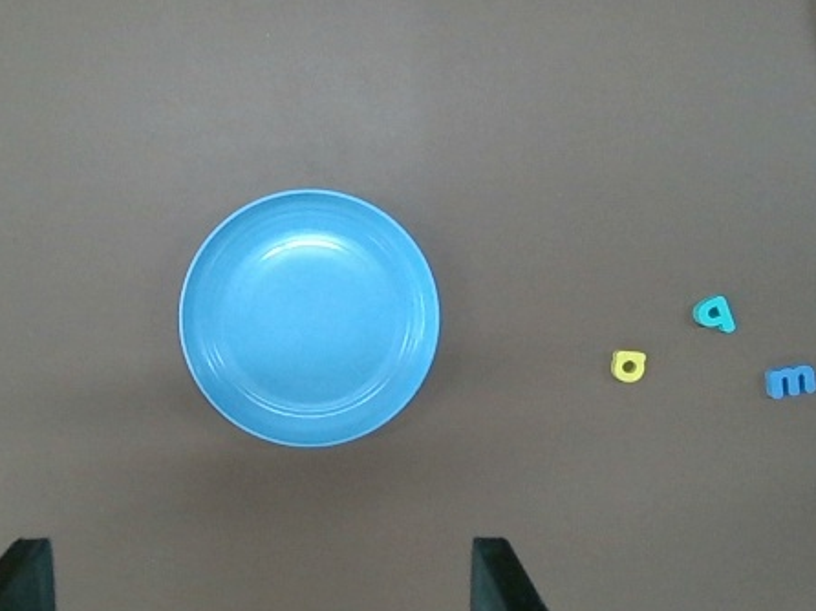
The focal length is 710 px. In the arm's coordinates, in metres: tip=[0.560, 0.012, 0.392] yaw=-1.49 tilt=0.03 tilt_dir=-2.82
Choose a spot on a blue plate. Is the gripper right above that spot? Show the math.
Blue plate: at (310, 295)
Going straight down, the gripper lands at: (293, 306)
Gap right in the picture: about 0.014 m
Gap up in the picture: about 0.008 m
Picture right, in the arm's axes = (cos(yaw), sin(yaw)) = (cos(-1.49), sin(-1.49)) = (0.081, -0.997)
Picture up, in the arm's axes = (-sin(yaw), cos(yaw)) = (0.997, 0.081)
Move = gap right * picture right + gap up * picture up = 0.014 * (0.081, -0.997) + 0.008 * (0.997, 0.081) = (0.009, -0.013) m
Target = tip + move = (0.560, 0.012) + (0.009, -0.013) = (0.569, -0.001) m
Distance to move = sqrt(0.009^2 + (-0.013)^2) = 0.016 m
Lined up (within 0.02 m)? 0.016 < 0.02, so yes
